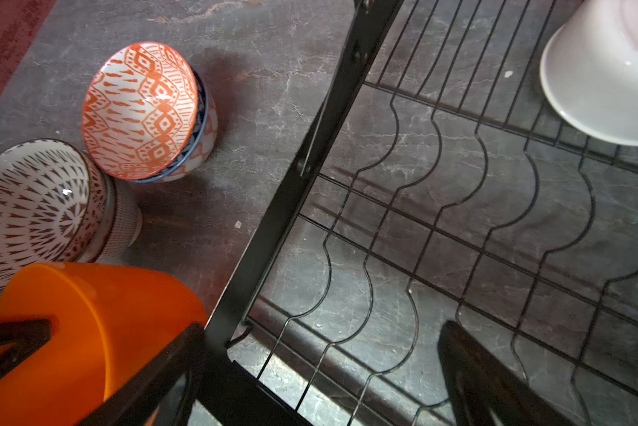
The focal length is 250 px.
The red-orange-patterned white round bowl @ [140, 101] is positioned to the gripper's left.
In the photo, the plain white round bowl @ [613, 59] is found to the right of the gripper.
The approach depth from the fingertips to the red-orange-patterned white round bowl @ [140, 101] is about 21.5cm.
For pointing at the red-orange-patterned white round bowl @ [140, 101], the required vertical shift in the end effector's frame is up.
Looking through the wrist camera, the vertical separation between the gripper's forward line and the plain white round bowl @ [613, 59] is 8.6cm up.
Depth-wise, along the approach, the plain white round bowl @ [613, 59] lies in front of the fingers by 10.0cm.
